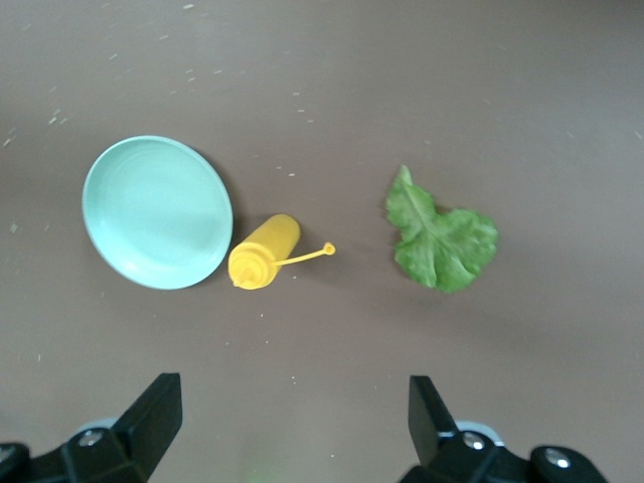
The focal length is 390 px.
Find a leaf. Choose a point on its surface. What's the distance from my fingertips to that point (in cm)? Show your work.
Where the fingertips would meet: at (299, 385), depth: about 16.4 cm
Leaf: at (443, 243), depth: about 48.2 cm
Ahead = object depth - fingertip depth = 48.2 - 16.4 = 31.8 cm
Right of the fingertips: about 15.8 cm
Down from the fingertips: about -6.0 cm
Distance = sqrt(ahead^2 + right^2 + down^2) = sqrt(31.8^2 + 15.8^2 + (-6.0)^2) = 36.0 cm
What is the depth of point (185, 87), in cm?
47.1
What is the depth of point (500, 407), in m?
0.55
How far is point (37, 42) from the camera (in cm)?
47.4
